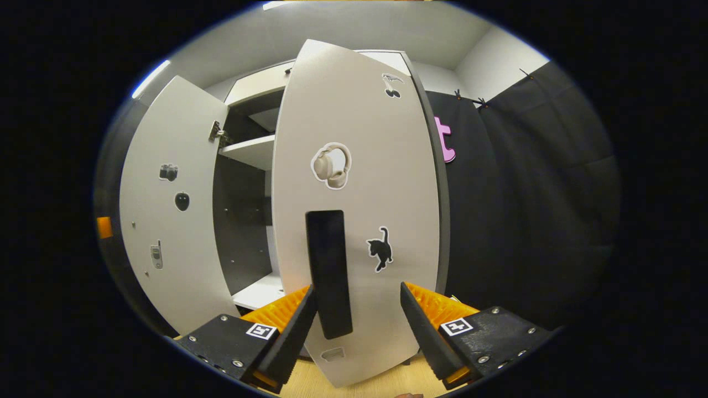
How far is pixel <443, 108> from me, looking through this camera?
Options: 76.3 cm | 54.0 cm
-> 76.3 cm
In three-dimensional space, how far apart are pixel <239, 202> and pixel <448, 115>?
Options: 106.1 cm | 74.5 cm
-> 106.1 cm
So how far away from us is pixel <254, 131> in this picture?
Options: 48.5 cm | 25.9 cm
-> 48.5 cm
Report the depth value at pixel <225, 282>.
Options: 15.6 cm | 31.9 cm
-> 31.9 cm
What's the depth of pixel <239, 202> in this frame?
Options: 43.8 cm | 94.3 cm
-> 43.8 cm
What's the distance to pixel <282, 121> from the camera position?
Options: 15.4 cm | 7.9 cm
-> 15.4 cm
